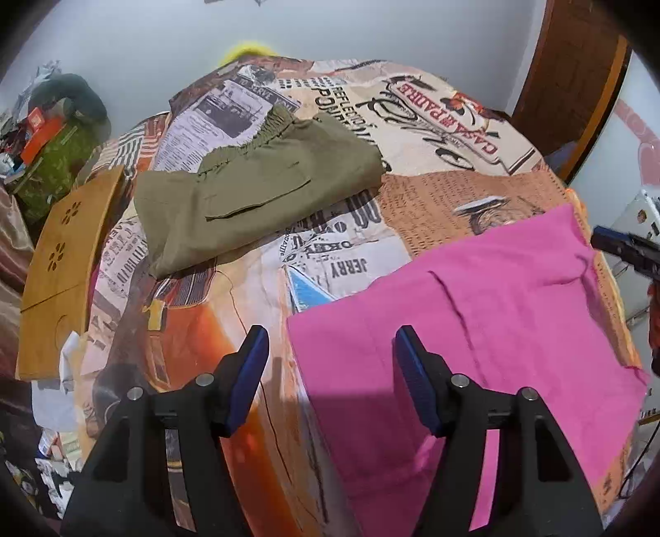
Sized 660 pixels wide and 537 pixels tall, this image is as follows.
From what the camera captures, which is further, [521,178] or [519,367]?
[521,178]

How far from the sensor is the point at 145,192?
0.274 meters

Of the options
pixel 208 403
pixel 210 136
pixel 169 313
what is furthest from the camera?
pixel 210 136

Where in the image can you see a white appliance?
(639,215)

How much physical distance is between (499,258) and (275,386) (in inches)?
7.89

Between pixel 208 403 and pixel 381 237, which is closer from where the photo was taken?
pixel 208 403

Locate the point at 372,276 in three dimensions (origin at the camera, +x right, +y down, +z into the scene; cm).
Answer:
(3.3, 0.8, 20.2)

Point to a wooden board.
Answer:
(62, 248)

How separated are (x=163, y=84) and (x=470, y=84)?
2067 mm

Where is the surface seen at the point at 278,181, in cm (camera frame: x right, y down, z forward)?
(-5.7, -8.9, 25.7)

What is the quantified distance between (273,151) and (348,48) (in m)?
1.324

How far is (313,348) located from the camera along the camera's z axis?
0.430ft

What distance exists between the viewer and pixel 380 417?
0.112m

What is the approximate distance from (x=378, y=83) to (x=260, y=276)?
0.515m

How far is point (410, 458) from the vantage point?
0.097 meters

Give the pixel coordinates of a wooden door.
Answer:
(578, 62)

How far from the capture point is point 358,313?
0.466ft

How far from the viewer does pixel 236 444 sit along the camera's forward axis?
13.9 cm

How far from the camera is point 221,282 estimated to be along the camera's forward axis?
238 mm

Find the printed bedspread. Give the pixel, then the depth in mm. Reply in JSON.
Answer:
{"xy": [433, 124], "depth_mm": 408}

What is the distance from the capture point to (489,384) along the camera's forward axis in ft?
0.405
